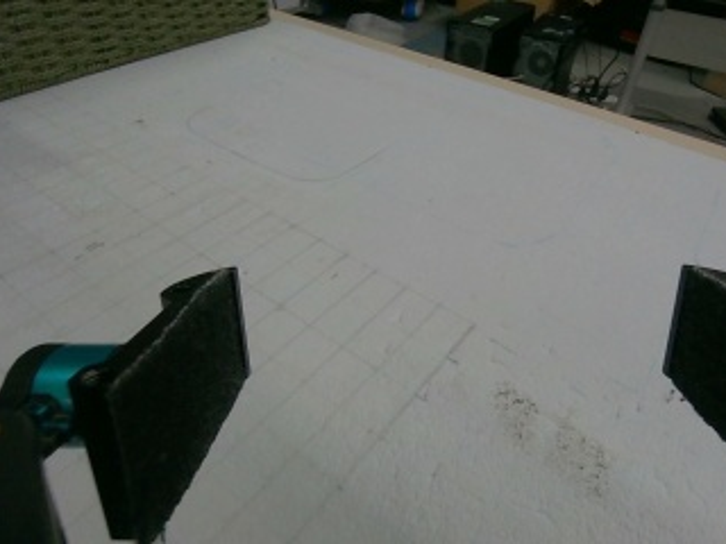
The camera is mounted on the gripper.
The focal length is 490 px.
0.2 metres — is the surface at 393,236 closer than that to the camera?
no
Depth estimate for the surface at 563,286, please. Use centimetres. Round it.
Looks like 24 centimetres.
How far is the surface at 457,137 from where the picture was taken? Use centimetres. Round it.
Looks like 36 centimetres.
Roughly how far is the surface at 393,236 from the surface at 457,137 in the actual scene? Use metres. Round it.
It's about 0.13 metres.
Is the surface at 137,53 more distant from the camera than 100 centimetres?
no
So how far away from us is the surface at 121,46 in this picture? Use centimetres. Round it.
Roughly 44 centimetres from the viewpoint.
